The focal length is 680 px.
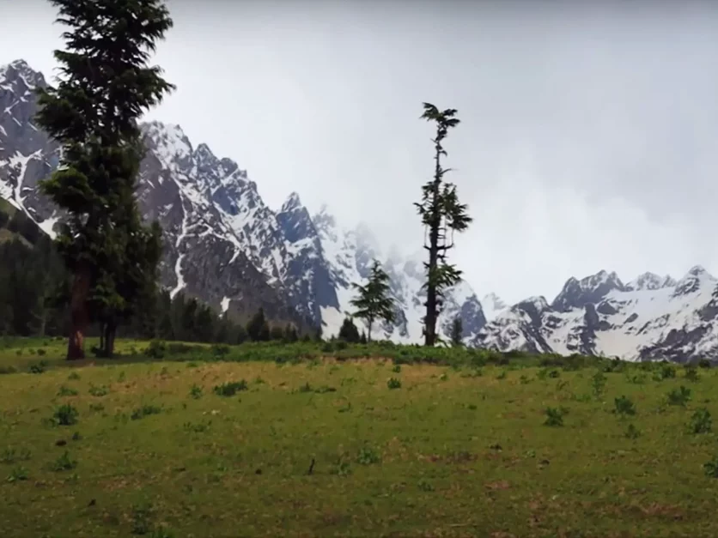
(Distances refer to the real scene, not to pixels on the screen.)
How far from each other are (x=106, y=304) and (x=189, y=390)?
9594mm

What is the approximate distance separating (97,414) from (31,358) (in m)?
14.2

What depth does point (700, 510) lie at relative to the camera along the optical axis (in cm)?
1064

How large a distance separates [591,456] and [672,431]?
2.74m

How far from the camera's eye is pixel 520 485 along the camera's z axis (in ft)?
38.9

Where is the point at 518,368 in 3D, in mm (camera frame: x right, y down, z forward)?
(5914, 3699, 25237)

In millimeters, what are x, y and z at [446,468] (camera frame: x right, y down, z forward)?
(1639, 3743, 12795)

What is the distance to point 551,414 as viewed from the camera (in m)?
15.8

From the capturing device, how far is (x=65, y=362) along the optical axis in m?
27.6

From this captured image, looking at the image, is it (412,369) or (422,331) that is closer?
(412,369)

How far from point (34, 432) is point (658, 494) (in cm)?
1356

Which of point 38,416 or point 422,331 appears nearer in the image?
point 38,416

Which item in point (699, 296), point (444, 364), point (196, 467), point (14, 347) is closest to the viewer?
point (196, 467)

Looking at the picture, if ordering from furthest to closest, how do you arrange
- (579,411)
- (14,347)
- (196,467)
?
(14,347), (579,411), (196,467)

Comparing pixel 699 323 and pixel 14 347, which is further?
pixel 699 323

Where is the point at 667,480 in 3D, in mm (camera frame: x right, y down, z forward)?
(5389, 3704, 11830)

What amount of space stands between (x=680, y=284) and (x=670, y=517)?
37.9 metres

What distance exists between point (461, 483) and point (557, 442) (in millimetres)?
3181

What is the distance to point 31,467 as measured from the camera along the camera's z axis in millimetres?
13691

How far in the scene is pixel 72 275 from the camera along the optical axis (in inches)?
1325

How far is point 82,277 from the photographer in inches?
1127

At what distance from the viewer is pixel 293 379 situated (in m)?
22.2

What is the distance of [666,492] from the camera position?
37.2ft
